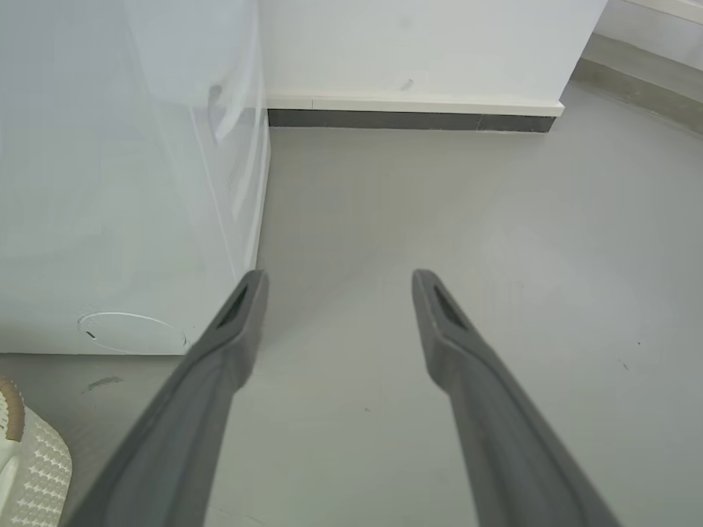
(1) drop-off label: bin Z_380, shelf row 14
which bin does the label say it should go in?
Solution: bin Z_380
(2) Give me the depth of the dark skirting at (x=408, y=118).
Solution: 85.6 centimetres.
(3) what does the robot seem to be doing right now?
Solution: it's hard to say, the gripper is just open over bare floor and isn't holding anything.
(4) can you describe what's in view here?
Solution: two grey gripper fingers reach out over a plain grey floor. there's a glossy white panel or appliance on the left, with part of a pale woven-looking basket below it. at the back is a white wall with a dark strip along its base.
